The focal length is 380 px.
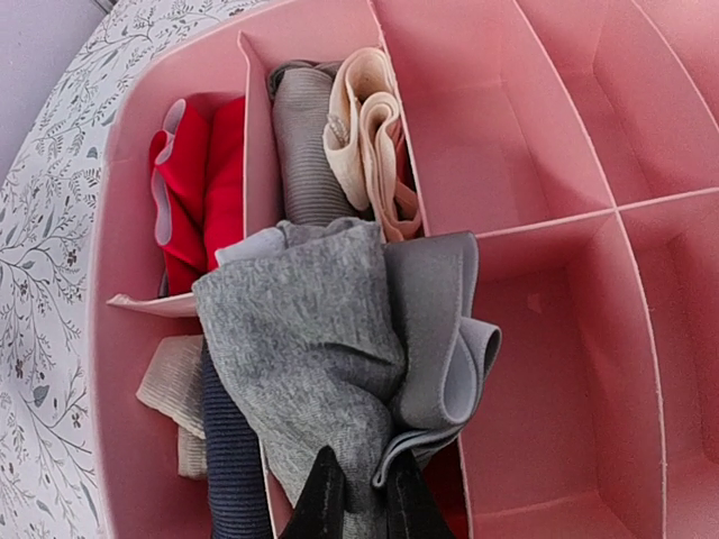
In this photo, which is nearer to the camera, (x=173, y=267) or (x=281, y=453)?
(x=281, y=453)

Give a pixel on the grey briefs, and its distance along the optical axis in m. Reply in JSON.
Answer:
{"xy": [316, 338], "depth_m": 0.083}

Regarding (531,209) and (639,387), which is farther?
(531,209)

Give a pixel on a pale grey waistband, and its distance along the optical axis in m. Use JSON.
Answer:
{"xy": [449, 326], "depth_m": 0.081}

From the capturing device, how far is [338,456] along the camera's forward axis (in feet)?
0.251

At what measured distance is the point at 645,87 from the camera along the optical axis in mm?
125

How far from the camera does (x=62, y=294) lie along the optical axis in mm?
241

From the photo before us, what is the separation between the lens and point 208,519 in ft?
0.429

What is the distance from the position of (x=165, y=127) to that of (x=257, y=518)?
0.168m

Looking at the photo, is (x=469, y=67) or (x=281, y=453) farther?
(x=469, y=67)

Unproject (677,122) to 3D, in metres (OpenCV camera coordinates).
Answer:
(0.129, -0.059, 0.111)

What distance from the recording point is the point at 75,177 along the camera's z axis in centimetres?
27.4

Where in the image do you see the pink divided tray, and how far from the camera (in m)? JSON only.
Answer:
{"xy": [539, 168], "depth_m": 0.158}

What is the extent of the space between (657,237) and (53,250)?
41.6 centimetres

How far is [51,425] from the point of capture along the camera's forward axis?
8.49 inches

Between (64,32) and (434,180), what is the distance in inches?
23.09

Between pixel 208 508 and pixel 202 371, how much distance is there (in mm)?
64

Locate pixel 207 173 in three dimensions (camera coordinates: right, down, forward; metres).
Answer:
(-0.069, -0.042, 0.160)

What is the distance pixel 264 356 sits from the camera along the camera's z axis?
0.084m

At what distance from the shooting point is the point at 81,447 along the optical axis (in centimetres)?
20.2
